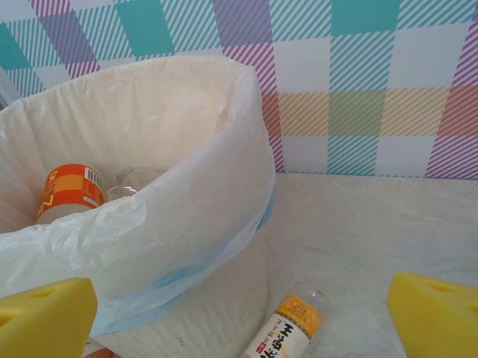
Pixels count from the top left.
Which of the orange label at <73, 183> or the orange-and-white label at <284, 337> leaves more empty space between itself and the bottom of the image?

the orange label

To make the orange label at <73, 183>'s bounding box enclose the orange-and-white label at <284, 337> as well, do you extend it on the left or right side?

right

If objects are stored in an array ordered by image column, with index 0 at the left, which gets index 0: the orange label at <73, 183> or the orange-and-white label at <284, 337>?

the orange label

